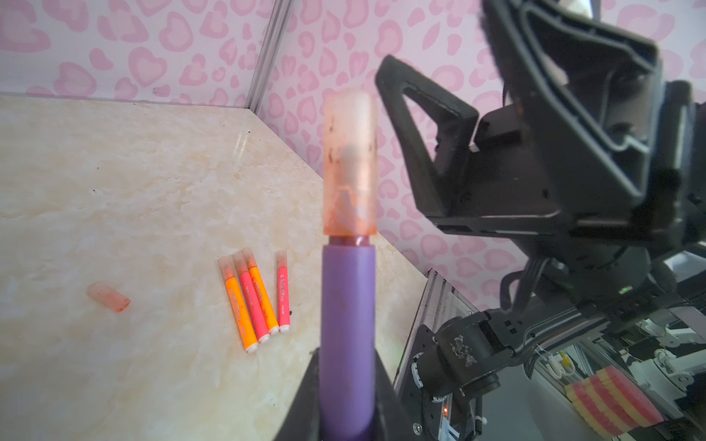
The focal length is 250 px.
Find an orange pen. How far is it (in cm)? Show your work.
Location: (226, 267)
Edges: (223, 256), (252, 351)
Span in the image = √((252 - 223)² + (351 - 256)²) = 99 px
True span ≈ 13.9 cm
Distance from the camera = focal length · true span / span in the image = 250 · 13.9 / 99 = 35.1 cm
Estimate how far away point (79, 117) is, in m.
0.415
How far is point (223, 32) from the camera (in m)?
0.596
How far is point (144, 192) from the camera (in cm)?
38.5
